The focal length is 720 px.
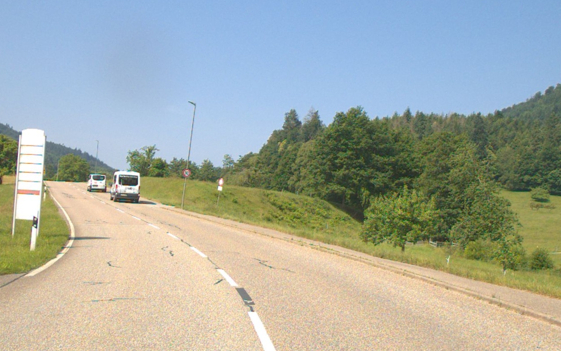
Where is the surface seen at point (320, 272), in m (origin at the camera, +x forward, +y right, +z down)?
(15.91, 0.89, 2.05)

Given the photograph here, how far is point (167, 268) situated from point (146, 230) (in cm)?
1298

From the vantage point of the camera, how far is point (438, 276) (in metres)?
14.8

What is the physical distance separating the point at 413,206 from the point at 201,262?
3393 cm

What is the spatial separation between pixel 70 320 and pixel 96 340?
147cm

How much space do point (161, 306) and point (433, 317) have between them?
395cm

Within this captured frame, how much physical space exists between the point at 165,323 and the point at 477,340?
3.87 meters

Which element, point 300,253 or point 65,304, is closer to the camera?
point 65,304

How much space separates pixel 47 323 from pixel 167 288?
3861 mm

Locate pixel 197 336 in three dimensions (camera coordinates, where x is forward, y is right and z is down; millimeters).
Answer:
(8466, -987, 1820)

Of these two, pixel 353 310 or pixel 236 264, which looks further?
pixel 236 264

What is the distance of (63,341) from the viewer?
797 centimetres

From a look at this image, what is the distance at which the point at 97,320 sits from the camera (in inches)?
367

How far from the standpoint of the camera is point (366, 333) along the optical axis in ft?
28.7

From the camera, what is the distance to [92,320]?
934 cm

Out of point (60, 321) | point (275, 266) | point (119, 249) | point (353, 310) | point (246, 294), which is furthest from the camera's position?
point (119, 249)

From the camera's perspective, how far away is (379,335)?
28.3 ft

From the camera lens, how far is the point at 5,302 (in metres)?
10.7

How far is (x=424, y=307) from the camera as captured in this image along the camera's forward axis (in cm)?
1101

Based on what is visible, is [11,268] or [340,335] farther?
[11,268]

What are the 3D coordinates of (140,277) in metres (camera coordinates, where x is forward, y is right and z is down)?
(14.35, -2.81, 1.96)

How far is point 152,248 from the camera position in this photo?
2128cm

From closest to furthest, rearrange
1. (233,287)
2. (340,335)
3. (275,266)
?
(340,335), (233,287), (275,266)
